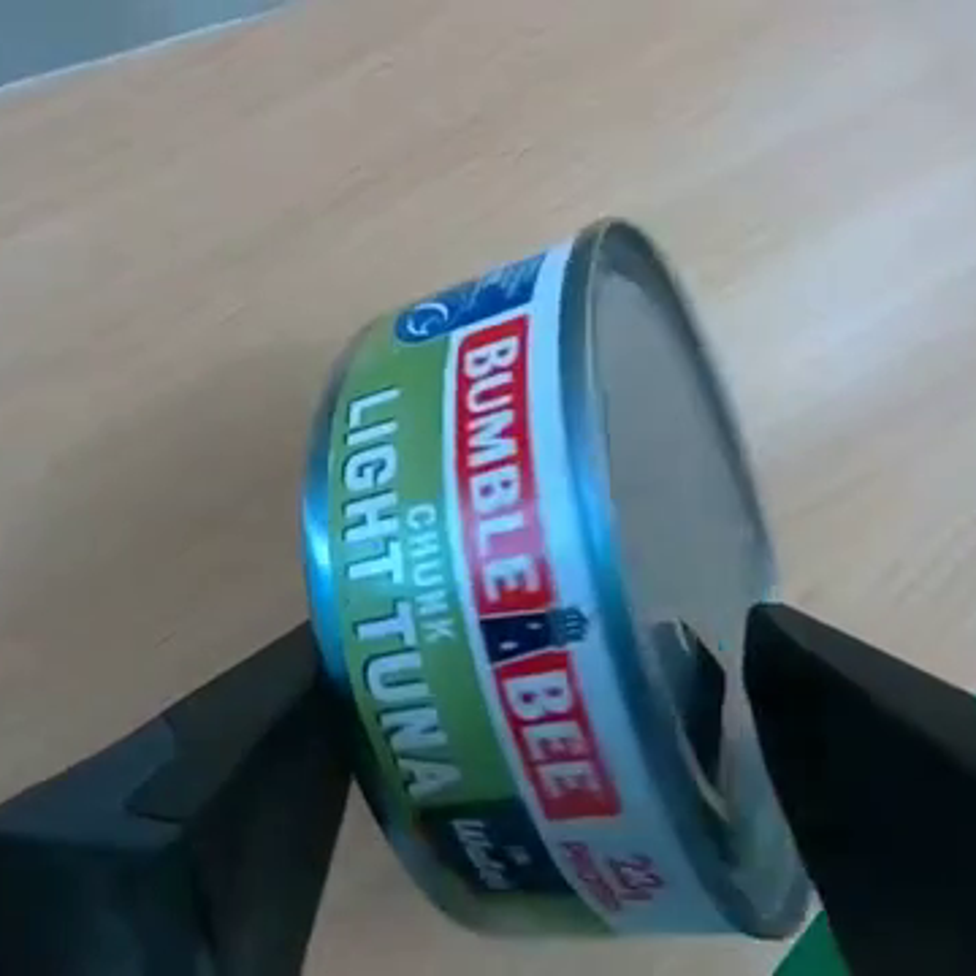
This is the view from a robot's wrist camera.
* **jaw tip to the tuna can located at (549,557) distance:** 3.4 centimetres
